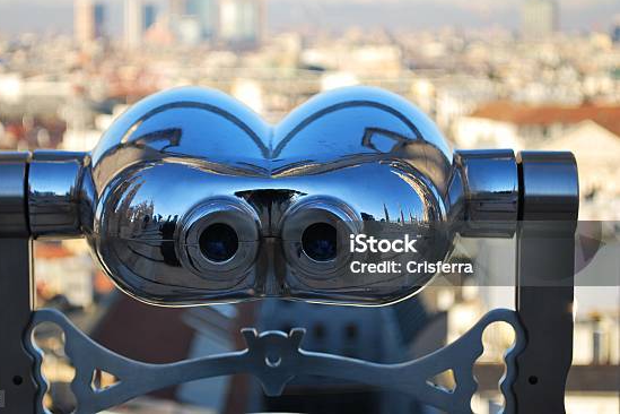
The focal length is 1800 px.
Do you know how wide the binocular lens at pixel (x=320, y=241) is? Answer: 25 mm
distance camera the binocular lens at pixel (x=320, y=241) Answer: 1157 mm
